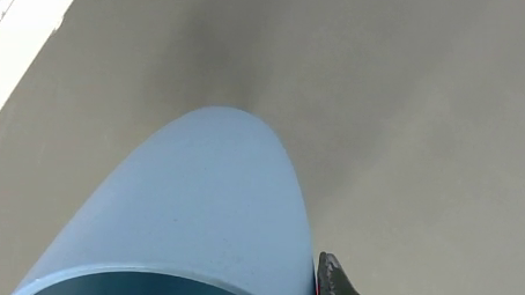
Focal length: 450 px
Operator: The light blue cup located at column 196, row 227, relative to the gripper: left side or right side? Format: JSON
Robot: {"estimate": "left"}
